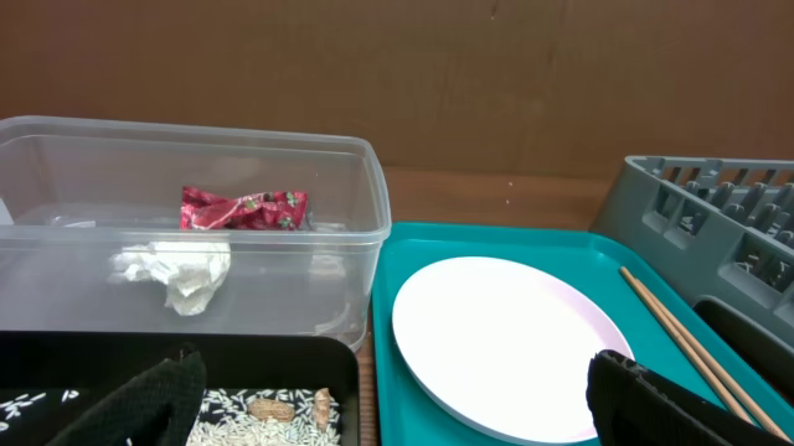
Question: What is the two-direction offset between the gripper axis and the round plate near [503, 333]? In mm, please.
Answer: right by 87, then down by 155

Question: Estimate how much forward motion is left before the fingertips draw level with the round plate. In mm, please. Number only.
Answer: 188

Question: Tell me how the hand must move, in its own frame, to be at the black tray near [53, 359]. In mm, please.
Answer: left by 205, then down by 106, then forward by 107

